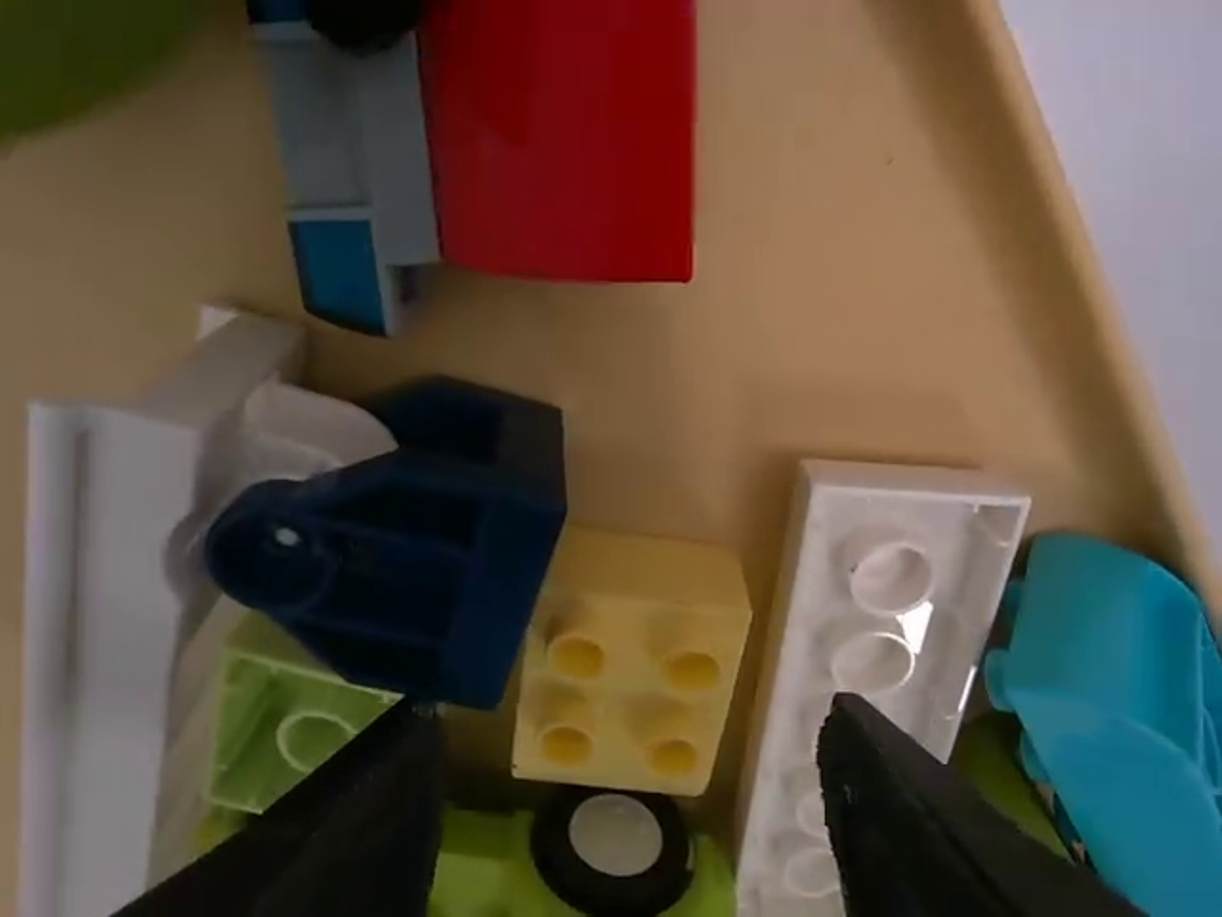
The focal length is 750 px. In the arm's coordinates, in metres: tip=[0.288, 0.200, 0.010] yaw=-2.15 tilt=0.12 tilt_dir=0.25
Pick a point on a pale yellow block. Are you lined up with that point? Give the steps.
Pale yellow block: at (631, 660)
Where the gripper would land: (641, 655)
Offset right in the image ≈ -0.002 m
Offset up in the image ≈ -0.001 m
Image right, in the arm's axes = (cos(yaw), sin(yaw)) = (cos(-2.15), sin(-2.15)) = (-0.547, -0.837)
Image up, in the arm's axes = (-sin(yaw), cos(yaw)) = (0.837, -0.547)
Move = offset right · image right + offset up · image up = -0.002 · (-0.547, -0.837) + (-0.001) · (0.837, -0.547) = (0.000, 0.002) m
New position = tip + move = (0.288, 0.200) + (0.000, 0.002) = (0.288, 0.202) m
Length of the move = √(0.000² + 0.002²) = 0.002 m
Lined up (within 0.02 m)? 0.002 < 0.02, so yes
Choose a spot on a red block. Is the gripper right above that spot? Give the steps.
Red block: at (564, 144)
Where the gripper would land: (641, 655)
Offset right in the image ≈ -0.007 m
Offset up in the image ≈ 0.069 m
Image right, in the arm's axes = (cos(yaw), sin(yaw)) = (cos(-2.15), sin(-2.15)) = (-0.547, -0.837)
Image up, in the arm's axes = (-sin(yaw), cos(yaw)) = (0.837, -0.547)
Move = offset right · image right + offset up · image up = -0.007 · (-0.547, -0.837) + 0.069 · (0.837, -0.547) = (0.062, -0.032) m
New position = tip + move = (0.288, 0.200) + (0.062, -0.032) = (0.350, 0.168) m
Length of the move = √(0.062² + (-0.032)²) = 0.070 m
Lined up (within 0.02 m)? 0.070 ≥ 0.02, so no
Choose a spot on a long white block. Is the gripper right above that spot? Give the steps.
Long white block: at (869, 660)
Where the gripper would land: (641, 655)
Offset right in the image ≈ 0.037 m
Offset up in the image ≈ -0.009 m
Image right, in the arm's axes = (cos(yaw), sin(yaw)) = (cos(-2.15), sin(-2.15)) = (-0.547, -0.837)
Image up, in the arm's axes = (-sin(yaw), cos(yaw)) = (0.837, -0.547)
Move = offset right · image right + offset up · image up = 0.037 · (-0.547, -0.837) + (-0.009) · (0.837, -0.547) = (-0.028, -0.026) m
New position = tip + move = (0.288, 0.200) + (-0.028, -0.026) = (0.260, 0.174) m
Length of the move = √((-0.028)² + (-0.026)²) = 0.038 m
Lined up (within 0.02 m)? 0.038 ≥ 0.02, so no
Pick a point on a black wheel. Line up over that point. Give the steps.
Black wheel: at (611, 849)
Where the gripper would land: (641, 655)
Offset right in the image ≈ -0.005 m
Offset up in the image ≈ -0.045 m
Image right, in the arm's axes = (cos(yaw), sin(yaw)) = (cos(-2.15), sin(-2.15)) = (-0.547, -0.837)
Image up, in the arm's axes = (-sin(yaw), cos(yaw)) = (0.837, -0.547)
Move = offset right · image right + offset up · image up = -0.005 · (-0.547, -0.837) + (-0.045) · (0.837, -0.547) = (-0.035, 0.029) m
New position = tip + move = (0.288, 0.200) + (-0.035, 0.029) = (0.253, 0.229) m
Length of the move = √((-0.035)² + 0.029²) = 0.045 m
Lined up before the move (within 0.02 m)? 0.045 ≥ 0.02, so no
